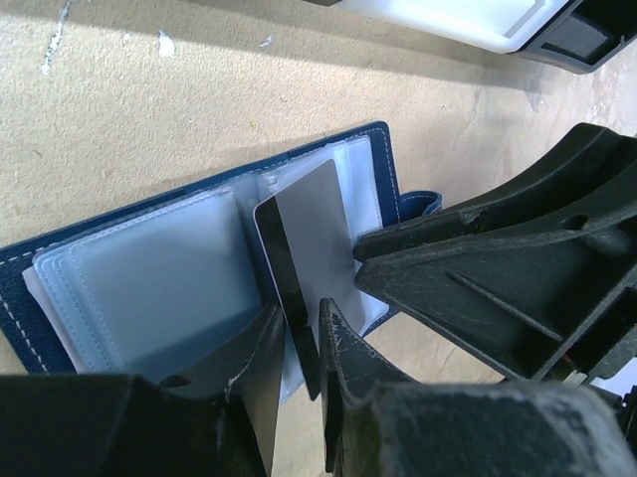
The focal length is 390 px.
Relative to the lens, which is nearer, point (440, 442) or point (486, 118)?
point (440, 442)

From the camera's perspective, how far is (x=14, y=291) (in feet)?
0.327

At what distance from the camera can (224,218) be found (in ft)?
0.437

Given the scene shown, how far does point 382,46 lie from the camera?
0.584ft

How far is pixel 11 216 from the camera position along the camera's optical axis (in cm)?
10.1

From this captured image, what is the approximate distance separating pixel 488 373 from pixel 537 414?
1.092 feet

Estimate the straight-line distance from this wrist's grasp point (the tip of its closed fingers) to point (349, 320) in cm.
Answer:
4.4

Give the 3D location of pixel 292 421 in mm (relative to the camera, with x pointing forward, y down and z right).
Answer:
(185, 86, -15)

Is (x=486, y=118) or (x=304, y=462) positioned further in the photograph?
(x=486, y=118)

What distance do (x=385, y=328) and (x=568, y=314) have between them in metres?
0.096

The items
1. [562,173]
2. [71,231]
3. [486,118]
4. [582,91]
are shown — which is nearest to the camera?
[71,231]

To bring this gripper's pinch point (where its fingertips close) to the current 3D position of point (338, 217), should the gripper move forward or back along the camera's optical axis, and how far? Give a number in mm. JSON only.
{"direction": "forward", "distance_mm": 20}

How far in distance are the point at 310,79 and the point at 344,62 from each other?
2.1 cm

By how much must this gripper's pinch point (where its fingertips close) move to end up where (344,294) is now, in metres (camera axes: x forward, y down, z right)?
(0.031, 0.000, 0.018)

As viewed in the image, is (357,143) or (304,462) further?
(304,462)

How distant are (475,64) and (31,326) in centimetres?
24.8

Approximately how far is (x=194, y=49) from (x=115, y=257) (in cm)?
7.0

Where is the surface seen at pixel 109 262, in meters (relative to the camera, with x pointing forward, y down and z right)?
(0.111, 0.006, -0.062)

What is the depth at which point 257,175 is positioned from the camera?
141mm

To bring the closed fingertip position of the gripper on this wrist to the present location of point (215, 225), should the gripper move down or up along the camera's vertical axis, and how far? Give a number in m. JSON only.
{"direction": "up", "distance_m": 0.031}

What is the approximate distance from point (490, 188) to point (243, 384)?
0.247 meters

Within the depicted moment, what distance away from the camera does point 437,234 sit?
0.582 ft

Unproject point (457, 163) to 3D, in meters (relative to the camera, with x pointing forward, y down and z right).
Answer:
(0.236, -0.048, 0.082)

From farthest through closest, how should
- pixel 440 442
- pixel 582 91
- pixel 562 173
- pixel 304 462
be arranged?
pixel 582 91, pixel 304 462, pixel 562 173, pixel 440 442

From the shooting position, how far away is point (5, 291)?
9.8 centimetres

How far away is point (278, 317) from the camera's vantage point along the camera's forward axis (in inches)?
4.82

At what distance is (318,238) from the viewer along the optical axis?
0.159 m
